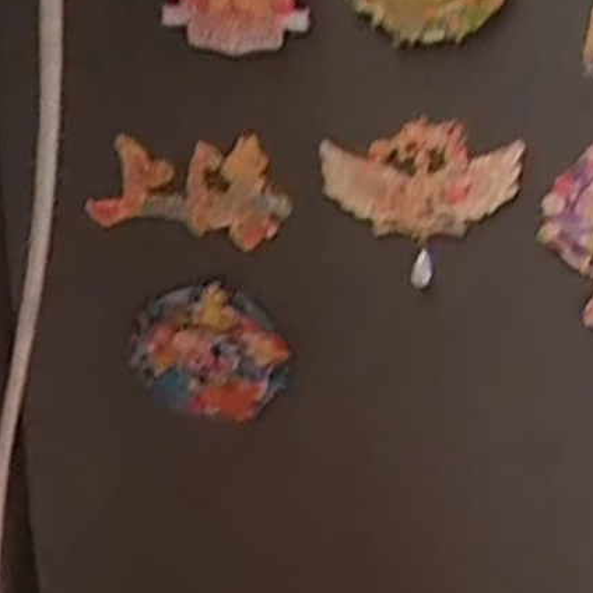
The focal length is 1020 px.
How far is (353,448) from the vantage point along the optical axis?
71.9 cm

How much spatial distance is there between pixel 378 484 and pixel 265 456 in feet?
0.281

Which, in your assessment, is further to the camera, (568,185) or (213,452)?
(213,452)

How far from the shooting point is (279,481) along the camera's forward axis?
29.79 inches

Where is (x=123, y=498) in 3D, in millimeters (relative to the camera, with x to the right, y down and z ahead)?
(-134, 157, 788)

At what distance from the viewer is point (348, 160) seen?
504mm

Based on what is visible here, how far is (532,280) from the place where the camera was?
0.544m

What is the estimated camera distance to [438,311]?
59.2cm

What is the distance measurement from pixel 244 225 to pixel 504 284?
0.476ft

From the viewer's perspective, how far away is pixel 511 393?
648 millimetres

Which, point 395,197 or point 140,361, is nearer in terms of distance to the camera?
point 395,197

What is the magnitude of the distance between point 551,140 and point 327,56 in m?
0.141

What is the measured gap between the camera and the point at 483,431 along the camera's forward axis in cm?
68.4

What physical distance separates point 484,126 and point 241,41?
0.518 ft

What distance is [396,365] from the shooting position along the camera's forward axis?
25.50 inches

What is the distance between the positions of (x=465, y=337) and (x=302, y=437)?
166 millimetres

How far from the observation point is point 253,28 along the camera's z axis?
478mm

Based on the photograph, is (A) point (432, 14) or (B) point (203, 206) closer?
(A) point (432, 14)

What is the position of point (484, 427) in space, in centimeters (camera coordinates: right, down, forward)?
(12.7, 8.8, 68.1)

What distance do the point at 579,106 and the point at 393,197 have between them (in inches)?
4.01

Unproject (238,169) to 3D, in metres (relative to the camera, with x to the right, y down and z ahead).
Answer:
(-0.030, -0.065, 0.524)

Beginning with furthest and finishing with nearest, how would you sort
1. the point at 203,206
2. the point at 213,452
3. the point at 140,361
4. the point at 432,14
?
the point at 213,452
the point at 140,361
the point at 203,206
the point at 432,14

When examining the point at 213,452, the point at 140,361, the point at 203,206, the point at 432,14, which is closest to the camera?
the point at 432,14
